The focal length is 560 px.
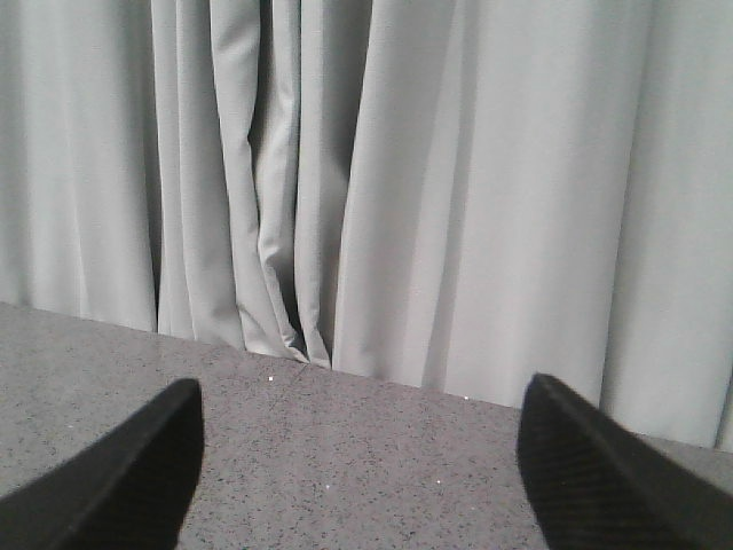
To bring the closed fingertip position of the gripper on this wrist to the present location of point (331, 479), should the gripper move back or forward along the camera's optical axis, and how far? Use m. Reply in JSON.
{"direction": "forward", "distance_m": 0.357}

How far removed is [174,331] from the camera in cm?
70.2

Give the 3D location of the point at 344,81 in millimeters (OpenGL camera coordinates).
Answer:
(-27, 182, -566)

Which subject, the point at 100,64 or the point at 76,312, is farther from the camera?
the point at 76,312

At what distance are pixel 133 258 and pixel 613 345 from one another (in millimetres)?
560

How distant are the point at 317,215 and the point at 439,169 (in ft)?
0.454

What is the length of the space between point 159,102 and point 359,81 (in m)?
0.218

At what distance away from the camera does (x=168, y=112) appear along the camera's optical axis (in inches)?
23.95

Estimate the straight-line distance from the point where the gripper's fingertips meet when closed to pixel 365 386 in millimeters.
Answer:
518

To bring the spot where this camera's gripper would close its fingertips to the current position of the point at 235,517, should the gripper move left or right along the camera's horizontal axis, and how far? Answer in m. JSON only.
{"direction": "left", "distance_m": 0.103}

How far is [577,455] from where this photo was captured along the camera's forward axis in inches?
3.55

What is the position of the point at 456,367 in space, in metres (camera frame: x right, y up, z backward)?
(0.098, -0.120, -0.644)

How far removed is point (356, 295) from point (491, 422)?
7.60 inches

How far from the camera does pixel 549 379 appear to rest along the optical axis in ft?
0.369

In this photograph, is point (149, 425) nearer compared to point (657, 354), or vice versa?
point (149, 425)

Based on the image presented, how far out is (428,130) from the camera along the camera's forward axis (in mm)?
586

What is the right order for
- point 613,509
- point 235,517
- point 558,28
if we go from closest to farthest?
point 613,509
point 235,517
point 558,28

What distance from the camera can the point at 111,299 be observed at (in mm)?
715

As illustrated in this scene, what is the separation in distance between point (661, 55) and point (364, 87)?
0.275 meters

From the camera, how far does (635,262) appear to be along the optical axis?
55.9 cm

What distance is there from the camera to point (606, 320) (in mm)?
566

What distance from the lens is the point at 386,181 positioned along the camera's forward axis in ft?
1.912

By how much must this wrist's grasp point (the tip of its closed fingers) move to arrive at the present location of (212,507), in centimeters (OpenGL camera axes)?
(-12.2, -15.6, -31.6)

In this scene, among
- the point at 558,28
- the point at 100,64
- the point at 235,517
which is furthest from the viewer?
the point at 100,64

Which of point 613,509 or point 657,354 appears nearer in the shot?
point 613,509

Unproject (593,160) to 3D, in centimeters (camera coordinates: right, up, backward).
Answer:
(20.6, 9.4, -52.2)

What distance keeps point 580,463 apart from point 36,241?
816 mm
